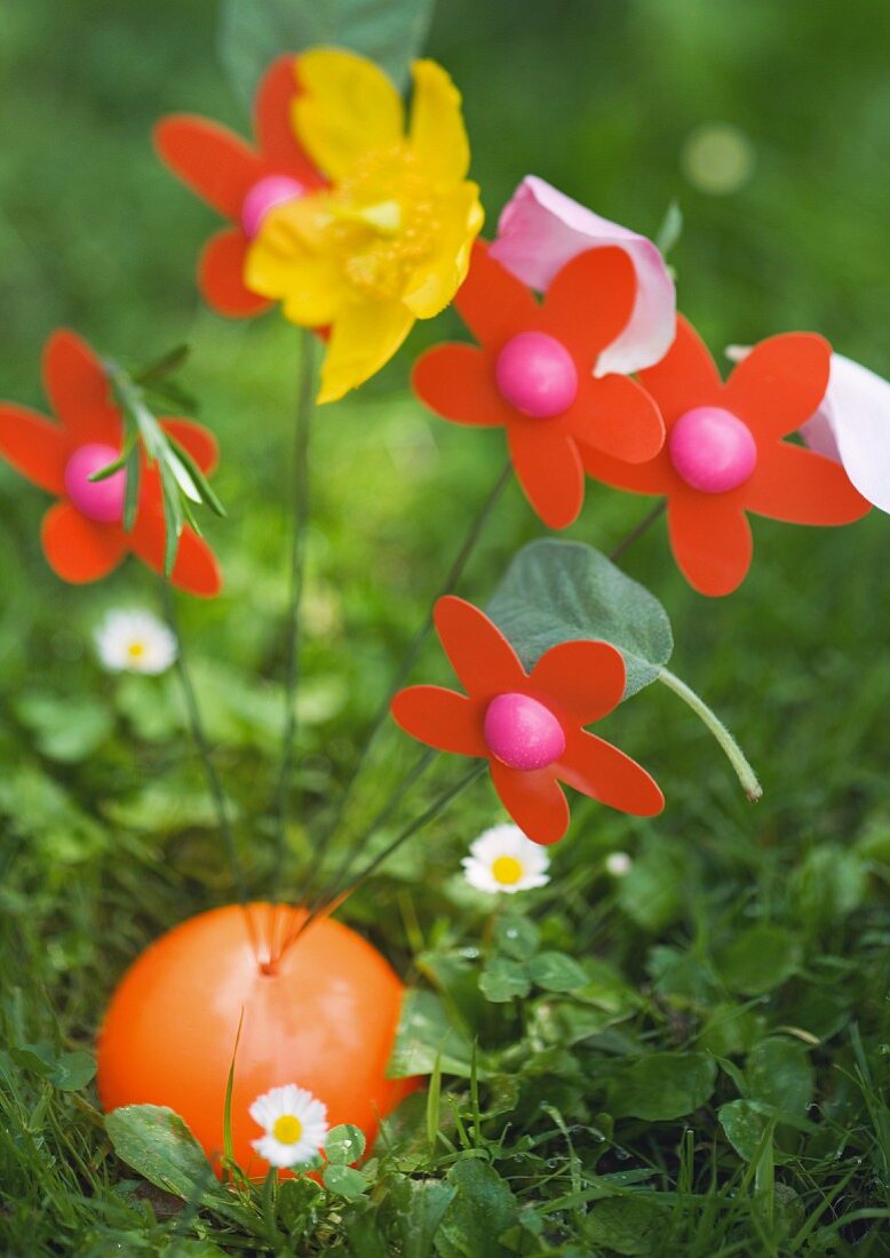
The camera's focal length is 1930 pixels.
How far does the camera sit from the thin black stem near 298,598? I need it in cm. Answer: 50.4 centimetres or so.
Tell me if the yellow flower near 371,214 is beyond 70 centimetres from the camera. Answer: no
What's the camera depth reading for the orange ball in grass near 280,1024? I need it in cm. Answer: The camera is 47.7 centimetres from the orange ball in grass near 280,1024.
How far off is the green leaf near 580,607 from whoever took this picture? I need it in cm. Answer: The green leaf near 580,607 sits about 44.4 centimetres away.
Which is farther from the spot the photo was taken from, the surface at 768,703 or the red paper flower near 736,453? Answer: The surface at 768,703 sits farther back.
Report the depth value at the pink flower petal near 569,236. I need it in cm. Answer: Somewhere near 44.6 centimetres.
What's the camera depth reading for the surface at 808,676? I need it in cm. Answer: I'd estimate 65.7 centimetres.
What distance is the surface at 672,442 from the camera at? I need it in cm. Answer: About 45.2 centimetres.
